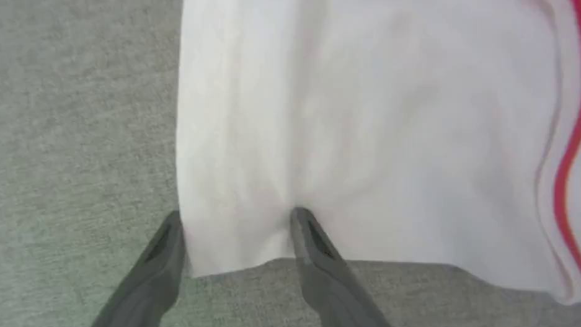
The estimated depth of the point at (368,43) from the camera is 4 inches.
Along the camera's viewing axis, the point at (144,225) is 4 inches out.
A string stretched from the point at (485,174) to the point at (368,43) would measure 2 inches.
The estimated depth of the point at (209,194) from the camera is 4 inches.
Comparing the point at (309,248) and the point at (485,174), the more distant object is the point at (485,174).
